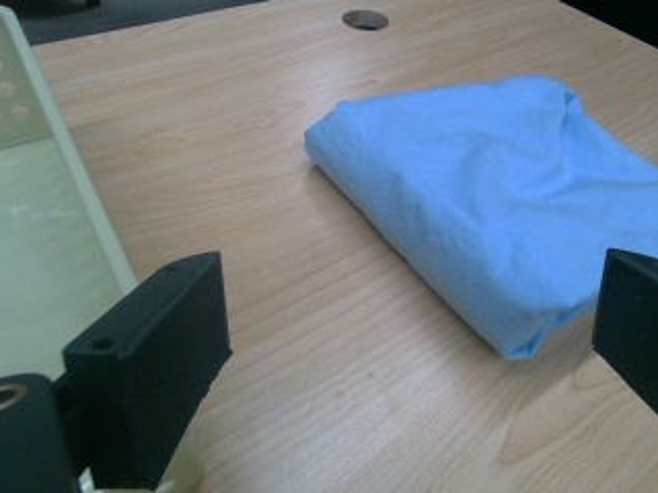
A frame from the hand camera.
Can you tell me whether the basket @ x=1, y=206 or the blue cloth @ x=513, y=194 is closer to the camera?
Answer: blue cloth
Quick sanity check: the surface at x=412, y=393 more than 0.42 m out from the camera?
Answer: nope
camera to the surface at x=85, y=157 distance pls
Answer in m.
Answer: 0.313
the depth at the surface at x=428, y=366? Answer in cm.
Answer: 21.8
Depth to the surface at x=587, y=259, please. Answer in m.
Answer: 0.196
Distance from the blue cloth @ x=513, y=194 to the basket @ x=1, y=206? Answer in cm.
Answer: 30.0
